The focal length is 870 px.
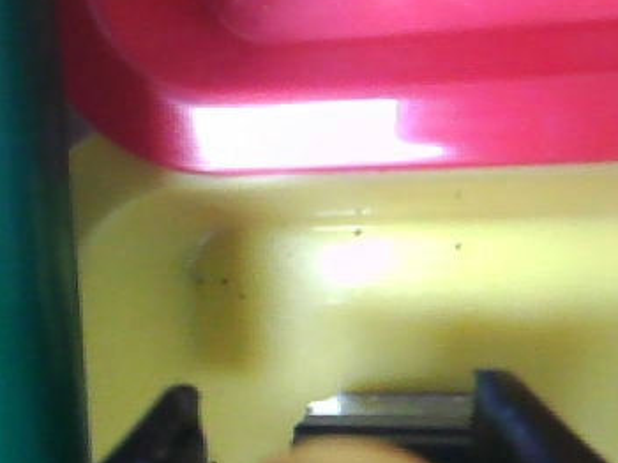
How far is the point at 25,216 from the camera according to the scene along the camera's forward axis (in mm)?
116

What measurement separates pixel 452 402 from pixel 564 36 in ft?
0.23

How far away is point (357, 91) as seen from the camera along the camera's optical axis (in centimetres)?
13.6

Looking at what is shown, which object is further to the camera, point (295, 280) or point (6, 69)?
point (295, 280)

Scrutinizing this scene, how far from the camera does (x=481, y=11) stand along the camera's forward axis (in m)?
0.16

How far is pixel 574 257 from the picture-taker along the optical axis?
0.16m

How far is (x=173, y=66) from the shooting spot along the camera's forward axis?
14.6 cm

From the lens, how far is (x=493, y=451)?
10.3cm

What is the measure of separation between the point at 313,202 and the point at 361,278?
0.02 meters

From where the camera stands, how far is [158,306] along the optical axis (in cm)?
17.7

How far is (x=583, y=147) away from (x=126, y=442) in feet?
0.25

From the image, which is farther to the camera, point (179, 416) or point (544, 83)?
point (544, 83)

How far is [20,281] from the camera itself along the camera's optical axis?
0.381 feet

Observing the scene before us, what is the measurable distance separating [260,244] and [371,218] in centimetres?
2.3

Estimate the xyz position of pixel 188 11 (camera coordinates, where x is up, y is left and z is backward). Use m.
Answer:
(0.041, 0.022, -0.161)

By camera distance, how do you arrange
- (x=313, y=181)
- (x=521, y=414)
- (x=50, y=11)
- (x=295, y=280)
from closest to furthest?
1. (x=521, y=414)
2. (x=50, y=11)
3. (x=313, y=181)
4. (x=295, y=280)

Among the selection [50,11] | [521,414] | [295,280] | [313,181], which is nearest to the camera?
[521,414]

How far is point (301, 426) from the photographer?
6.00 inches

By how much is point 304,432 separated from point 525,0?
0.09 meters

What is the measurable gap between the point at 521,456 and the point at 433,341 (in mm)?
77

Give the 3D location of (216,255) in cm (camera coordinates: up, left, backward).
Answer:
(-0.5, 1.9, -17.5)

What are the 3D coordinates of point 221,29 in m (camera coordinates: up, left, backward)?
(0.039, 0.017, -0.167)
